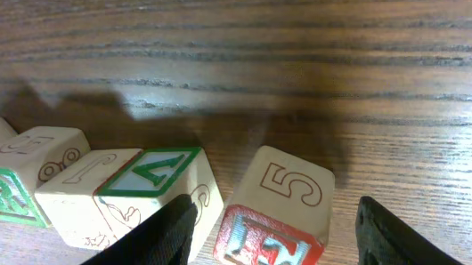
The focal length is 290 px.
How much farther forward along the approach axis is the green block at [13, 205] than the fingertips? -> 18 mm
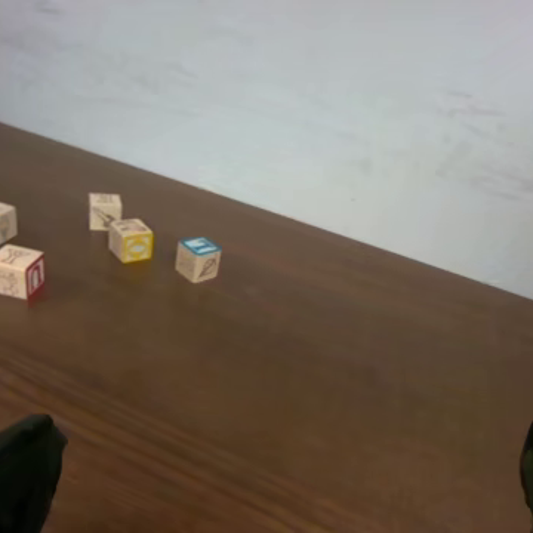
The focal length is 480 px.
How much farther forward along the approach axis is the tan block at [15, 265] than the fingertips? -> 260 mm
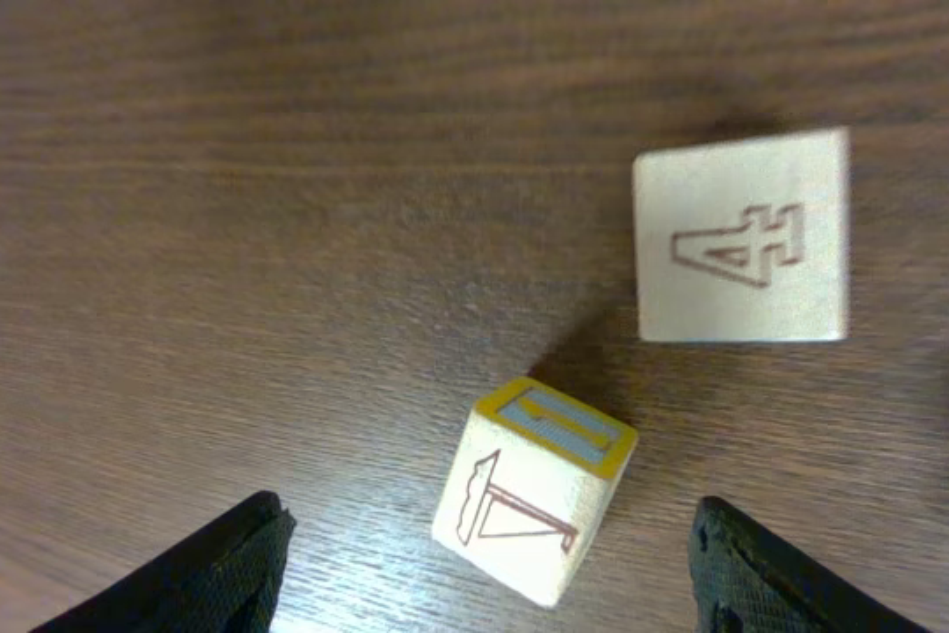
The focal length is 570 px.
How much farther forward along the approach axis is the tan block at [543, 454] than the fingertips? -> 13 mm
